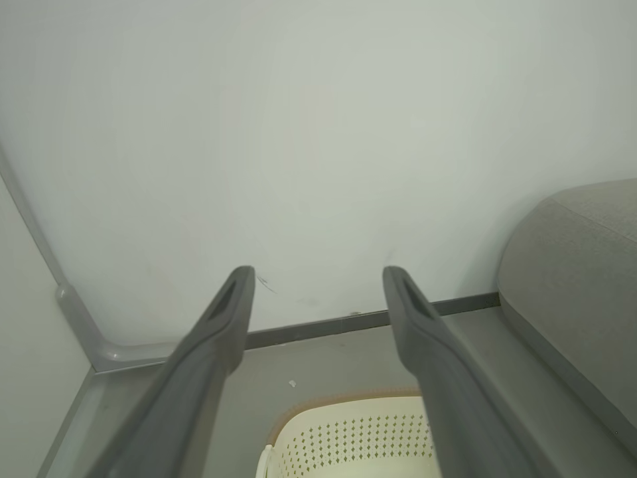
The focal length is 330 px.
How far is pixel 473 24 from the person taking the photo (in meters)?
0.445

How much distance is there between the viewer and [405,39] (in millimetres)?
443

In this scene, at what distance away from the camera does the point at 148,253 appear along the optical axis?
53.8 centimetres

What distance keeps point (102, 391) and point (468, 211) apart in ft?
2.477

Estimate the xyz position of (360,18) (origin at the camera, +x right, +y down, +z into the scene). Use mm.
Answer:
(56, -294, 420)

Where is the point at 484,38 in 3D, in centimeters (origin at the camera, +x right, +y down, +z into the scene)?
(24.4, -29.6, 45.6)

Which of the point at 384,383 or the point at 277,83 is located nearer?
the point at 277,83

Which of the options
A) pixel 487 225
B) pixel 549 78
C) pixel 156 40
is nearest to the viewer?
pixel 156 40

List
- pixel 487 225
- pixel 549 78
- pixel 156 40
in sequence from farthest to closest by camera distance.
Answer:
pixel 487 225 → pixel 549 78 → pixel 156 40

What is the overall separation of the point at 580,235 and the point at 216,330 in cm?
58.3

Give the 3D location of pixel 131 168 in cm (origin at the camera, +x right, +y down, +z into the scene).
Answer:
(-27.1, -10.1, 47.0)

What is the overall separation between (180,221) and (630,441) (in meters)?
0.743

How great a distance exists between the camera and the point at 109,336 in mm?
599

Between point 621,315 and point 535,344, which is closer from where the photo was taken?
point 621,315

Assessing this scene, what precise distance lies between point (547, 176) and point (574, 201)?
10.6cm

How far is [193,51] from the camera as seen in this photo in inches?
16.13

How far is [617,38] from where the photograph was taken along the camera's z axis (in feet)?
1.582

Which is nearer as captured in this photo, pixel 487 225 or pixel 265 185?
pixel 265 185

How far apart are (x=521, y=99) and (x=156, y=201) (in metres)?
0.607

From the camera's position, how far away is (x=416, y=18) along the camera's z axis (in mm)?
430

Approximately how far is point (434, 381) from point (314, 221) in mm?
499

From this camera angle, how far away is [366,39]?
0.435 m

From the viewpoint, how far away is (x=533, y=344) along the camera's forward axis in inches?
24.10
